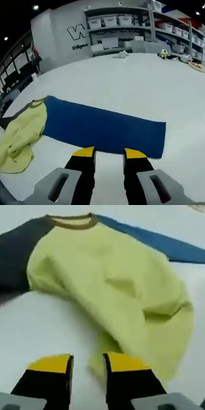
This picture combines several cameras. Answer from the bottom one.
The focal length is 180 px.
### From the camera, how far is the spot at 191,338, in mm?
I'd estimate 276 mm.

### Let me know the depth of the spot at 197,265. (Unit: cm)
44.7 cm from the camera.

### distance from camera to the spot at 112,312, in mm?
The depth is 222 mm.

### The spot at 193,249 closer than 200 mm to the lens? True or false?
false

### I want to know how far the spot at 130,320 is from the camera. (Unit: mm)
Roughly 230 mm.

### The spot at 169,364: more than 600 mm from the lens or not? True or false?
false

